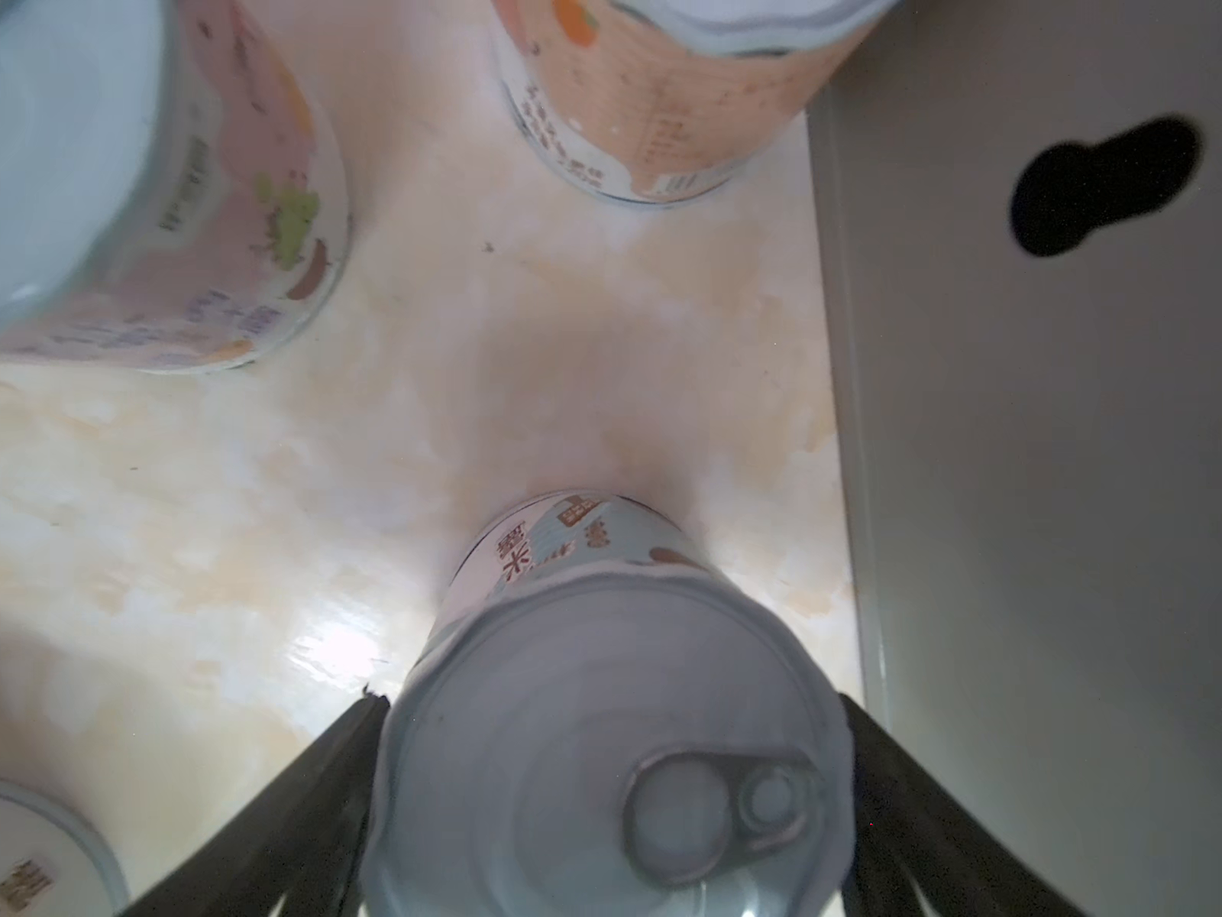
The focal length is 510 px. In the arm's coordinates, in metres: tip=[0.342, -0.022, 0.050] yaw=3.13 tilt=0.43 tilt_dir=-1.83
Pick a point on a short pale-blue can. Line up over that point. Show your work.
Short pale-blue can: pixel (609, 755)
Going straight down, the gripper lands at: (591, 732)
Offset right in the picture ≈ -0.001 m
Offset up in the picture ≈ 0.014 m (measured in the arm's xy plane; from this camera angle, the point appears below the landing spot)
Picture right, in the arm's axes = (cos(yaw), sin(yaw)) = (cos(3.13), sin(3.13)) = (-1.000, 0.012)
Picture up, in the arm's axes = (-sin(yaw), cos(yaw)) = (-0.012, -1.000)
Move = offset right · picture right + offset up · picture up = -0.001 · (-1.000, 0.012) + 0.014 · (-0.012, -1.000) = (0.001, -0.014) m
Goal = tip + move = (0.342, -0.022) + (0.001, -0.014) = (0.343, -0.036) m
Length of the move = √(0.001² + (-0.014)²) = 0.014 m
Already lined up (within 0.02 m)? 0.014 < 0.02, so yes
